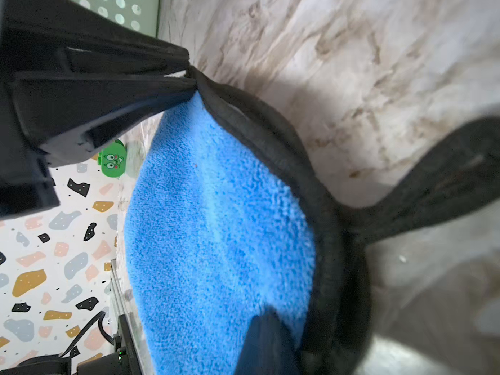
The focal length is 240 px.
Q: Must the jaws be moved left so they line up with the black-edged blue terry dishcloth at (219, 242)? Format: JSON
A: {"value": true}
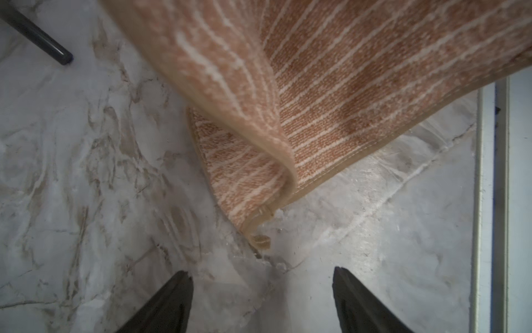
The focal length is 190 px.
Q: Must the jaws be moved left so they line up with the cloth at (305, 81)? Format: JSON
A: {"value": false}
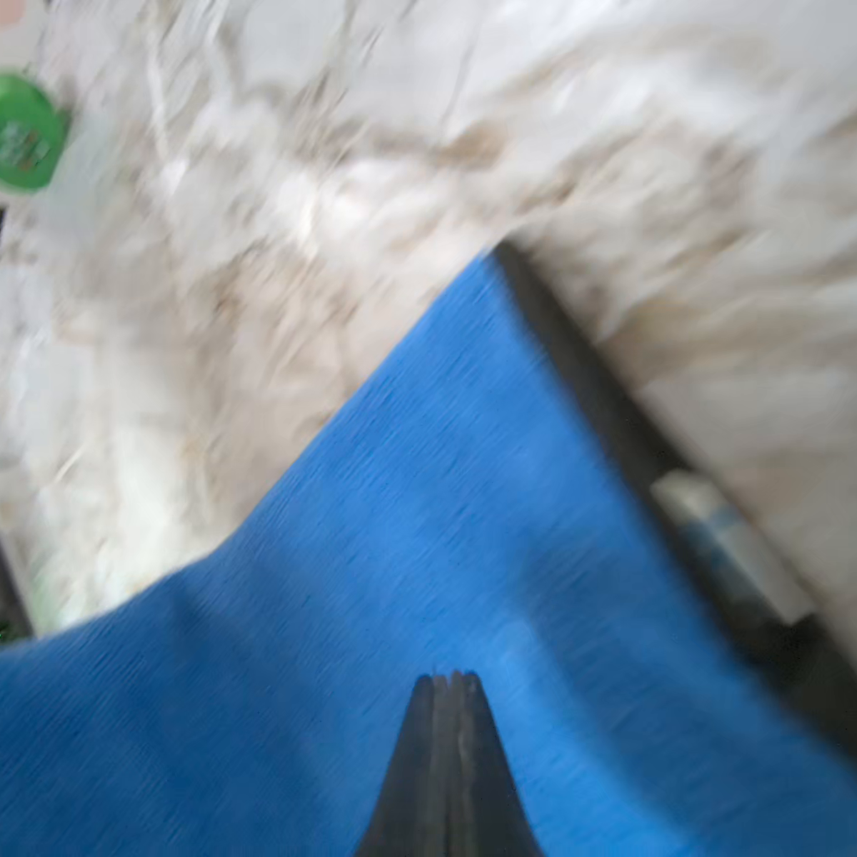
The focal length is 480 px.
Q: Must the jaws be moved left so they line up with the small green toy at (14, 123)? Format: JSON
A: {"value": true}
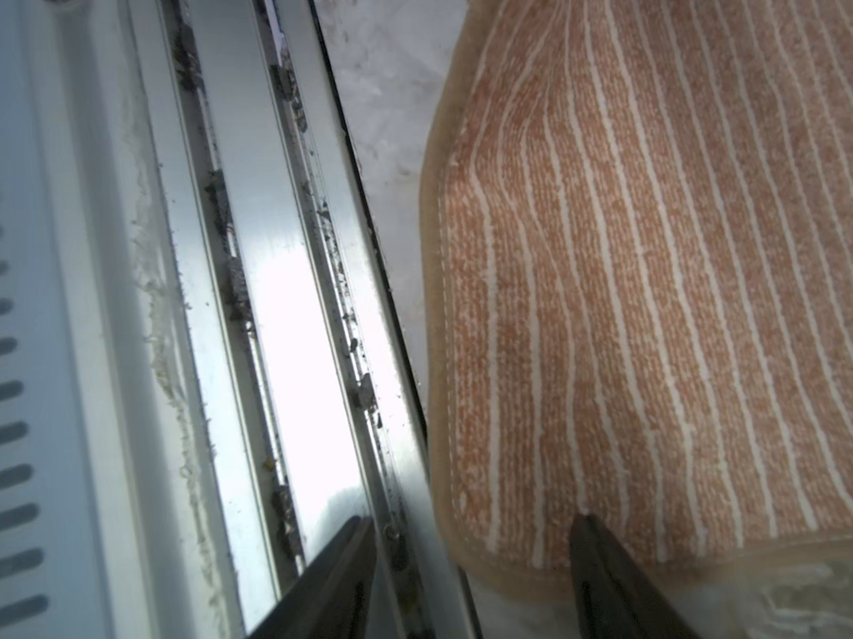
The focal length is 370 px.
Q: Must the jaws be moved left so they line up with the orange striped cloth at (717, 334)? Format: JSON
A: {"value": false}
